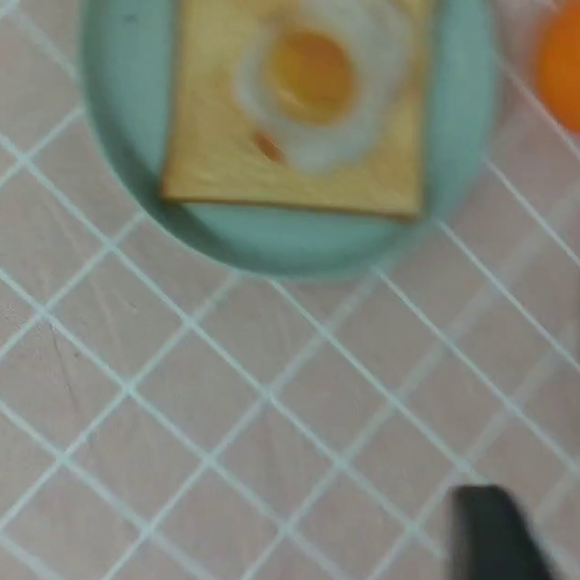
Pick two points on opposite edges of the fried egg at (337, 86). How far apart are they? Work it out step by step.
Physical size ≈ 7.1 cm
Edges: (234, 86), (400, 86)
Size in pixels = 400 - 234 = 166 px
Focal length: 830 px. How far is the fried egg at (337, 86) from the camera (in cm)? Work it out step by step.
Distance from the camera = focal length × physical size / size in pixels = 830 × 7.1 / 166 = 35.5 cm
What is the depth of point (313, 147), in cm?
35.4
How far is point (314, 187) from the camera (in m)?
0.360
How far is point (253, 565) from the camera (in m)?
0.380
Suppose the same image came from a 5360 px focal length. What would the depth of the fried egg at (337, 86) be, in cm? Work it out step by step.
Distance from the camera = focal length × physical size / size in pixels = 5360 × 7.1 / 166 = 229.3 cm
